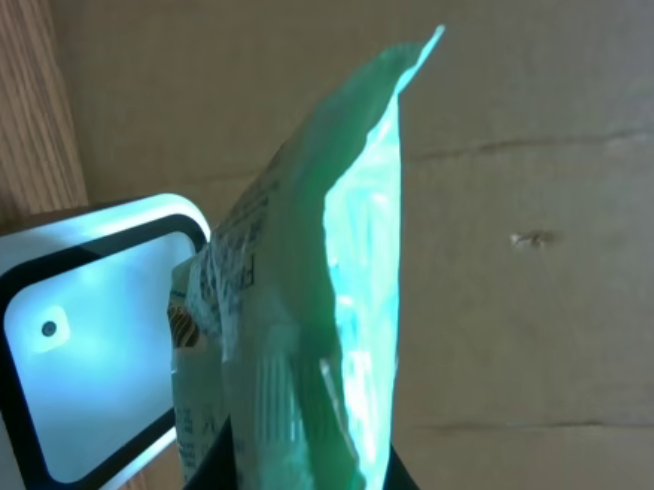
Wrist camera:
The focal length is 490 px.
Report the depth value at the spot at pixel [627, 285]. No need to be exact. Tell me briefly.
Close to 228 millimetres.
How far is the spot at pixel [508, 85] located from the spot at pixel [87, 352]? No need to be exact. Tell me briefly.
Looks like 201 millimetres.
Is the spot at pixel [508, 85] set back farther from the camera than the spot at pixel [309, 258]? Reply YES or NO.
YES
